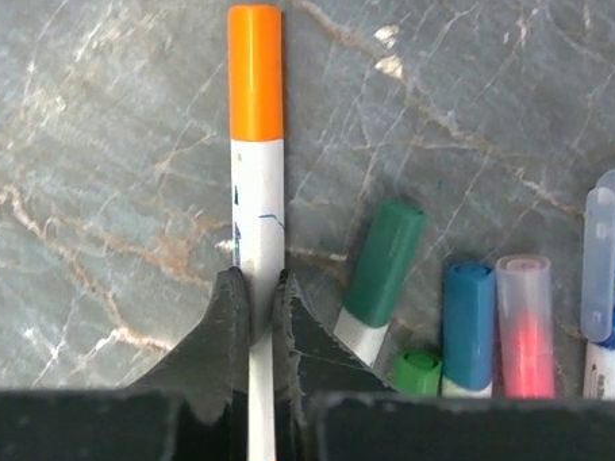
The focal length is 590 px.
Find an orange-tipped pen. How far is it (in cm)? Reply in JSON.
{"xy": [252, 19], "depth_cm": 12.9}
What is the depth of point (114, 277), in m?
0.158
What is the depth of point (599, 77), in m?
0.137
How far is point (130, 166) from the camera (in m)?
0.150
